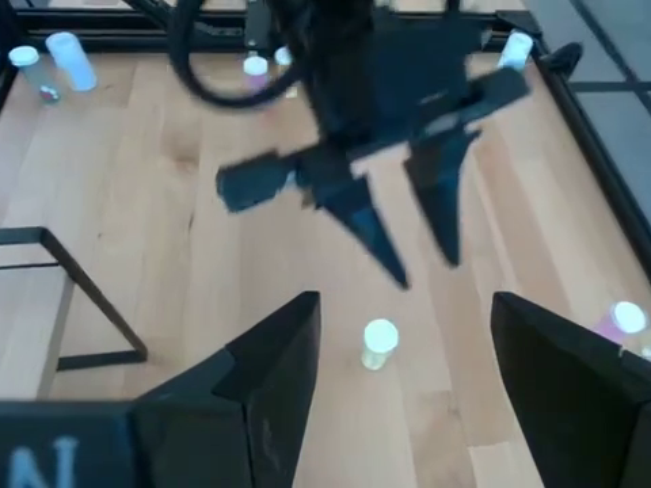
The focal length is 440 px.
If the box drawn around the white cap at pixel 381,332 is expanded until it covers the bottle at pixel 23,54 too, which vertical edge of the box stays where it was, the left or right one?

right

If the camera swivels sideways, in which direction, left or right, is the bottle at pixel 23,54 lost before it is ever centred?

right

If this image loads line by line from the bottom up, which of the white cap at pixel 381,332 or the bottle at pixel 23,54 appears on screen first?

the white cap

